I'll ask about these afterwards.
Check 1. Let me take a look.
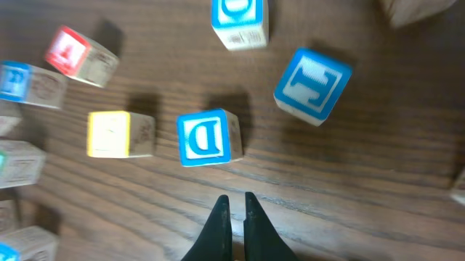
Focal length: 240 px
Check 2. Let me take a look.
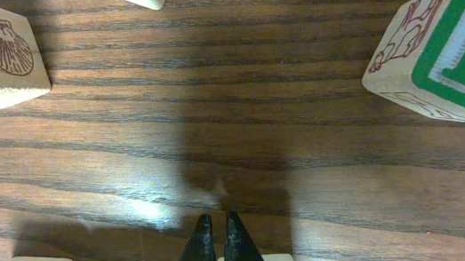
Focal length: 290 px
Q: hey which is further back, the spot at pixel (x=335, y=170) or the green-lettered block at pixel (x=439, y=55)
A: the spot at pixel (x=335, y=170)
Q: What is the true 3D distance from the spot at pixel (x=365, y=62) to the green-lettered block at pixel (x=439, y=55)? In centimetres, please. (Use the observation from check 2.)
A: 3.1 cm
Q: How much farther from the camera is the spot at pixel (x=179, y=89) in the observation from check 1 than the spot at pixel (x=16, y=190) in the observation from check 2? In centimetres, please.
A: 6.3 cm
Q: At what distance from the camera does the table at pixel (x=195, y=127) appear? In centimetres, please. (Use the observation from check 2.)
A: 10.8 cm
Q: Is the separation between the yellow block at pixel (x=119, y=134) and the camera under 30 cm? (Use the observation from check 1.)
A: yes
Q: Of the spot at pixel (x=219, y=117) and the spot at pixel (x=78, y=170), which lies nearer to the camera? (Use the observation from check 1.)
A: the spot at pixel (x=219, y=117)
